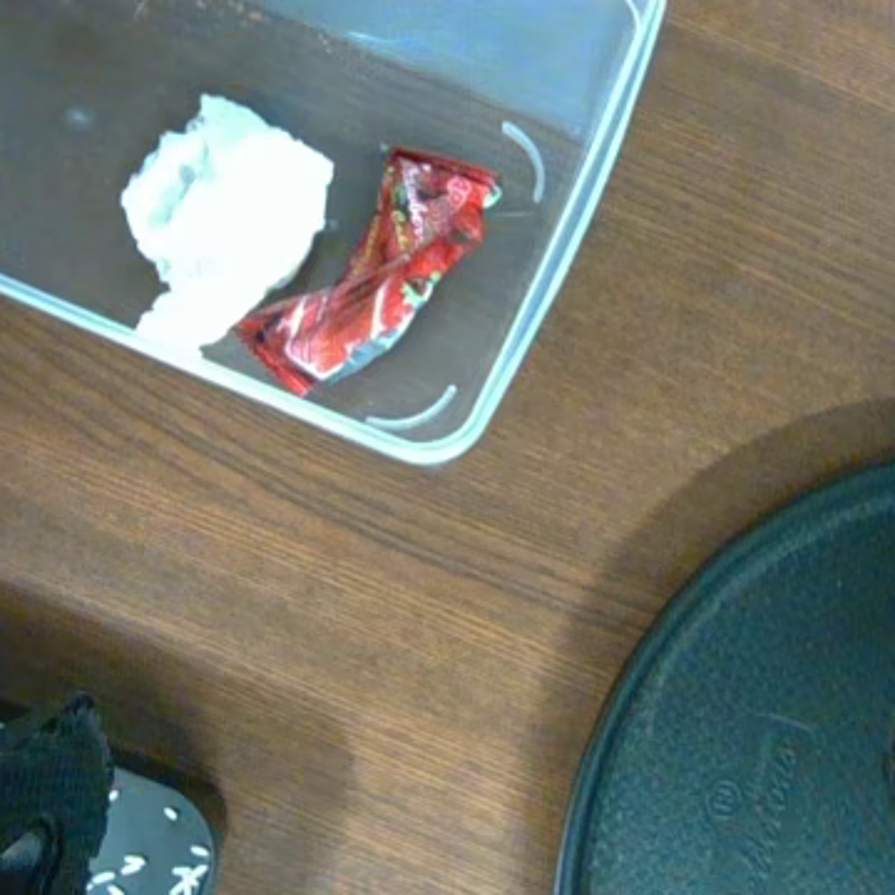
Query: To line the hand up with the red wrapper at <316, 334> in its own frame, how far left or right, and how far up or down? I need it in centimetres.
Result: Left: 7 centimetres, down: 2 centimetres
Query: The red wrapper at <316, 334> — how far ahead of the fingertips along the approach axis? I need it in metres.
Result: 0.21 metres
